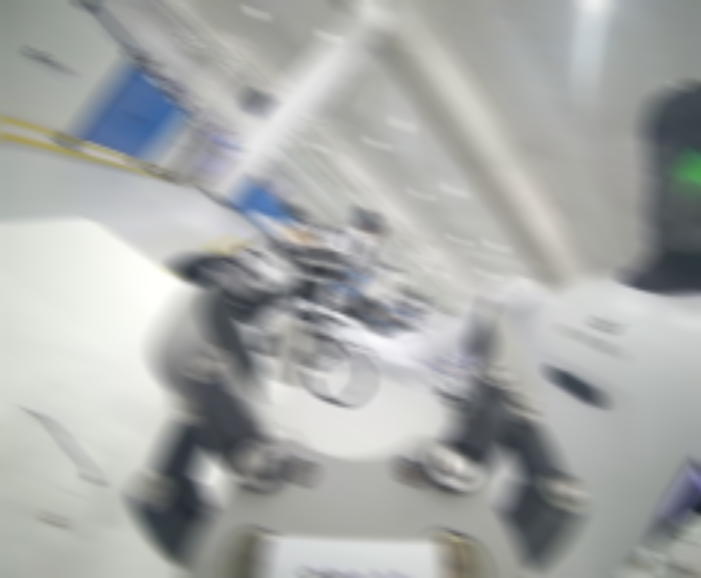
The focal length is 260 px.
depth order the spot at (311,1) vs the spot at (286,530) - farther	the spot at (311,1)
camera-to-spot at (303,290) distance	0.34 meters
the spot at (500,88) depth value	3.12 meters
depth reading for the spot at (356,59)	3.45 meters
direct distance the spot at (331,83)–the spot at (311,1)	1.21 meters
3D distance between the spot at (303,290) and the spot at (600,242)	5.12 meters
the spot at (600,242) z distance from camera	3.74 meters
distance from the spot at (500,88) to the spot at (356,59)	1.95 meters
